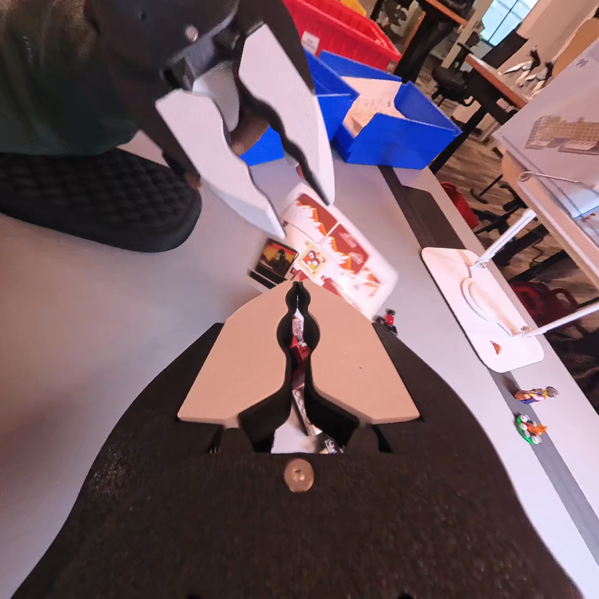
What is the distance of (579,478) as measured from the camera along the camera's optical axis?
31.3cm

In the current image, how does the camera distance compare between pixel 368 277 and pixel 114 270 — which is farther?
pixel 114 270

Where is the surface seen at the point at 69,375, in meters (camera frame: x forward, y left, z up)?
(0.187, 0.171, -0.057)

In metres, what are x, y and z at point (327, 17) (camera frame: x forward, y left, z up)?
(0.543, -0.061, 0.608)

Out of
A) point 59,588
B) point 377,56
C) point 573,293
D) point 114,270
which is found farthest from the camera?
point 573,293

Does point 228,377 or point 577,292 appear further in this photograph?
point 577,292

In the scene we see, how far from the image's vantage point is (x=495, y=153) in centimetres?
408.1

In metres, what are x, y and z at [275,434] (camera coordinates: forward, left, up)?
(0.216, 0.021, -0.116)

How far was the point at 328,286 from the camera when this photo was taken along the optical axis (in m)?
0.168

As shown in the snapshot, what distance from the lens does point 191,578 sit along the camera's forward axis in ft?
0.125

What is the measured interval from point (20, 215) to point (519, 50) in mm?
5329

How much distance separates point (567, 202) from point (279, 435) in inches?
15.79

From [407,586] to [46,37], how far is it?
1.050 feet

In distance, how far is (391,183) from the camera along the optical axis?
543 millimetres

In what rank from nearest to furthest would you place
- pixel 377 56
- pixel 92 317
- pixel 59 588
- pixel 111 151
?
pixel 59 588
pixel 92 317
pixel 111 151
pixel 377 56

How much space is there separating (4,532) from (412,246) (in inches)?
20.76

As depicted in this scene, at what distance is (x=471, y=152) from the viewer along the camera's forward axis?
3.658 meters

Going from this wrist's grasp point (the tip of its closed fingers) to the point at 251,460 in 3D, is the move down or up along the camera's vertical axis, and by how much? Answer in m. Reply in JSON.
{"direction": "down", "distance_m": 0.041}

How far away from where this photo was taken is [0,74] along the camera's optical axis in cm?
18.1

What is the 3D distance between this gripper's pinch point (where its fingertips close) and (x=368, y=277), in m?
0.059

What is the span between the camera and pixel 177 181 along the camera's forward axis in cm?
29.6

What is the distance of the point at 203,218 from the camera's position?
308 mm

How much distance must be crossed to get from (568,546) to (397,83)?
868mm

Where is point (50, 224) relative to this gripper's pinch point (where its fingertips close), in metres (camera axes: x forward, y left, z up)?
(0.086, 0.228, 0.061)

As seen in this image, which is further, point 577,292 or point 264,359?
point 577,292

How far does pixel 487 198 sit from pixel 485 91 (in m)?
1.616

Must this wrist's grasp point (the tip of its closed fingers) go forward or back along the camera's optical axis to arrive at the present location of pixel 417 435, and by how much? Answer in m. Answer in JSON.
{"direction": "back", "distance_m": 0.084}
